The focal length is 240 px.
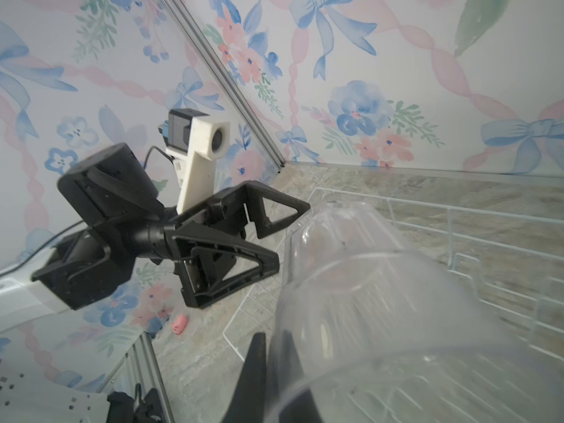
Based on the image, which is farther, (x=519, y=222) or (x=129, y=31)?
(x=129, y=31)

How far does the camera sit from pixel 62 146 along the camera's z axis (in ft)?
1.76

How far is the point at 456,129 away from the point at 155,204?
523mm

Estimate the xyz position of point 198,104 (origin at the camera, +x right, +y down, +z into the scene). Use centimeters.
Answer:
(-26.0, -30.9, 71.9)

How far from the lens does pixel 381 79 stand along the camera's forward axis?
471 mm

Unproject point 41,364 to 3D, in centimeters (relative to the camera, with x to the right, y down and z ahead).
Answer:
(-62.4, 37.1, 58.3)

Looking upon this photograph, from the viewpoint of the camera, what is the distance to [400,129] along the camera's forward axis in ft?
1.73

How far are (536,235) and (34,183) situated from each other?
95.1cm

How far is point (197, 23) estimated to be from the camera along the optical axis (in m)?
0.65

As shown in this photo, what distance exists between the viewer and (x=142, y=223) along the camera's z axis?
0.25 metres

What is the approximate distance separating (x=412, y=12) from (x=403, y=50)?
52 millimetres

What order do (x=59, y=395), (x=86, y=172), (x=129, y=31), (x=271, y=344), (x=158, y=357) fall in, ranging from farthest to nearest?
(x=158, y=357)
(x=129, y=31)
(x=59, y=395)
(x=86, y=172)
(x=271, y=344)

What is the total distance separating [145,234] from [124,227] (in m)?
0.02

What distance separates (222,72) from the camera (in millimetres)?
731

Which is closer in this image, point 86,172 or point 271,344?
point 271,344

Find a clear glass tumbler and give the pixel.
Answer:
[373, 311]

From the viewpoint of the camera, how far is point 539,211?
0.38m

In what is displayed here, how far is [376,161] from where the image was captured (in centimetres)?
64.1
